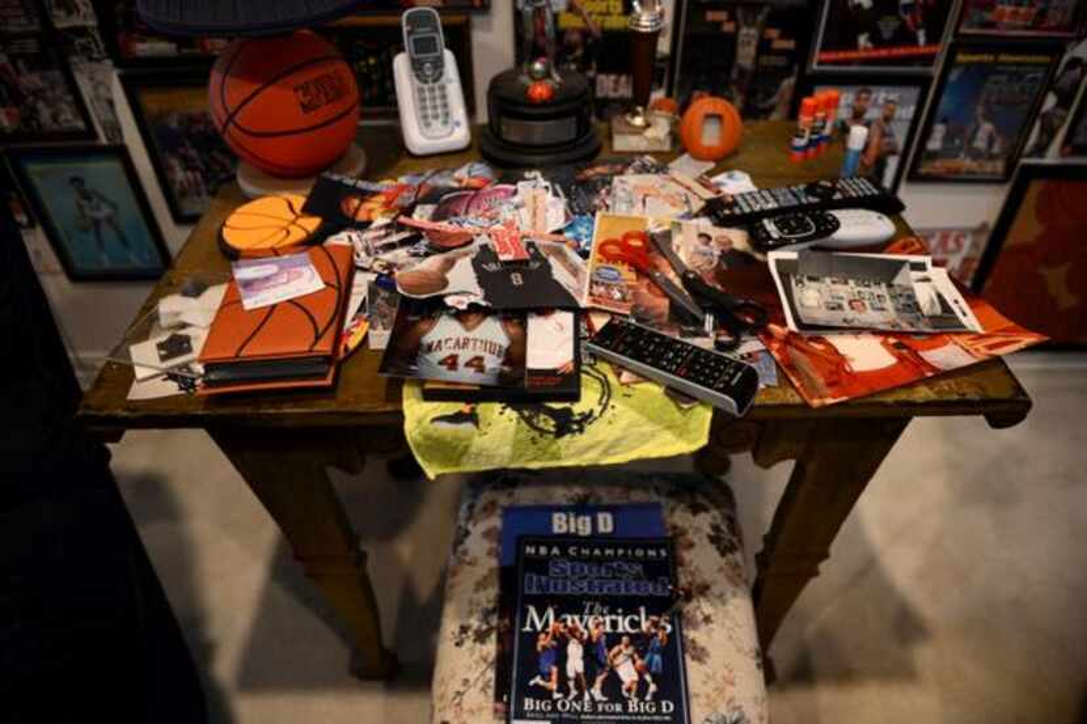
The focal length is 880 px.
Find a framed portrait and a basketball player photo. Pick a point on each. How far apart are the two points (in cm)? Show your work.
Framed portrait: at (92, 210), depth ≈ 154.2 cm
Basketball player photo: at (499, 276), depth ≈ 94.5 cm
Offset across the image ≈ 76.5 cm
Depth offset = 154.2 − 94.5 = 59.7 cm
Straight-line distance = √(offset across the image² + depth offset²) = √(76.5² + 59.7²) = 97.0 cm
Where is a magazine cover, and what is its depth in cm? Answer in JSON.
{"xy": [555, 526], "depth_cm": 109.7}
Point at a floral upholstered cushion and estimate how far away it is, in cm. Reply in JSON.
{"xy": [697, 570], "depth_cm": 105.6}
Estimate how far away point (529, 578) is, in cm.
104.6
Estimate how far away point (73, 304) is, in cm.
170.9
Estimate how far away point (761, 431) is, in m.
0.955
